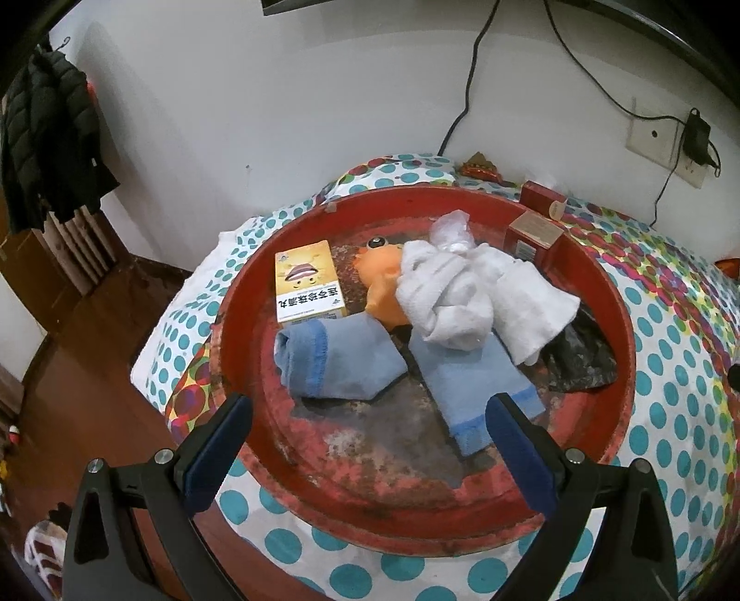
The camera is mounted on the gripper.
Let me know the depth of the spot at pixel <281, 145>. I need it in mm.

496 mm.

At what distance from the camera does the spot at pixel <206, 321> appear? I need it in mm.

385 mm.

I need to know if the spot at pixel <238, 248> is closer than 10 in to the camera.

No.

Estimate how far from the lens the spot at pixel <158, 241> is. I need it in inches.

44.0 in.

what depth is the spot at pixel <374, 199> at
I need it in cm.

29.8 cm.

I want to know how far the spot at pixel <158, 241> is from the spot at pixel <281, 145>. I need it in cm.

108.1 cm.

